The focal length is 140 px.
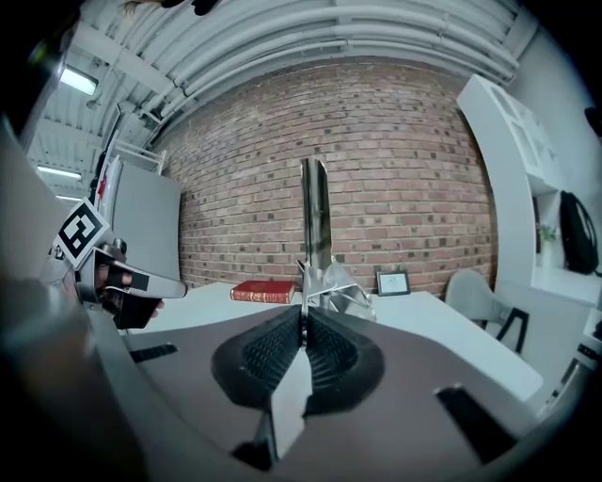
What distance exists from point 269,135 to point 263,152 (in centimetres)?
13.2

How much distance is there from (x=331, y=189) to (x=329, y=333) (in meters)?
0.67

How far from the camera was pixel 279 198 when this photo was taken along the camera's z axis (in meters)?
0.73

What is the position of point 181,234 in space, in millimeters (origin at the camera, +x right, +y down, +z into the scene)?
(-988, -30, 955)

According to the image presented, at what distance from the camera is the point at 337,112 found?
65.5cm

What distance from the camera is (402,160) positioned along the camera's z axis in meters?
0.57

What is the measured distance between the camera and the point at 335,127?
0.66 meters

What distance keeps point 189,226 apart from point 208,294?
623 mm

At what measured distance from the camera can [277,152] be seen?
741 mm

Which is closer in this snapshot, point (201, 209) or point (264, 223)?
point (264, 223)

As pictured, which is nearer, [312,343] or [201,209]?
[312,343]

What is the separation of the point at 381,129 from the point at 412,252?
0.66 meters

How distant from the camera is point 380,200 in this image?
0.60 meters

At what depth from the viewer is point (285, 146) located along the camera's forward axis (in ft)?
2.39

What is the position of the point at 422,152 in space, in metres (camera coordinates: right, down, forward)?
(0.632, -0.453, 0.541)

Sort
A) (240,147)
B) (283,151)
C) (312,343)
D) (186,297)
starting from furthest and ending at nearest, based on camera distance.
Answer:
(240,147) → (283,151) → (186,297) → (312,343)

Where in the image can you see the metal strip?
(315, 226)

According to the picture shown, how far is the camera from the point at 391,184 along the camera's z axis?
1.935 ft
